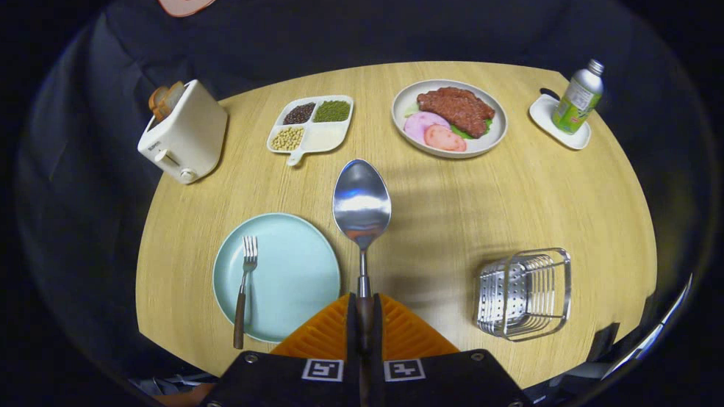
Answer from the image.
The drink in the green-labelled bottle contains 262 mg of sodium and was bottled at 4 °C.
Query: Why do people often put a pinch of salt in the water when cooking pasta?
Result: Salting the water seasons the pasta from within as it cooks.
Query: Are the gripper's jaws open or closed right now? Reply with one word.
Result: Closed
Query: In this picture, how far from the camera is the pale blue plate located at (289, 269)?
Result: 32.4 centimeters.
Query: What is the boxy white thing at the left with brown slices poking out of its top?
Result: A toaster with bread
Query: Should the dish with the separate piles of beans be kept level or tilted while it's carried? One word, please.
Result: Level
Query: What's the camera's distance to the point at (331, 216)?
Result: 36.0 centimeters.
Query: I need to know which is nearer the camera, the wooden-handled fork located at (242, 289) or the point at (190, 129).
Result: The wooden-handled fork located at (242, 289).
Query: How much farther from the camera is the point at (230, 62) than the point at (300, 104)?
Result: 11.0 centimeters.
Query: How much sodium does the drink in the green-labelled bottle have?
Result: The drink contains 262 mg of sodium.
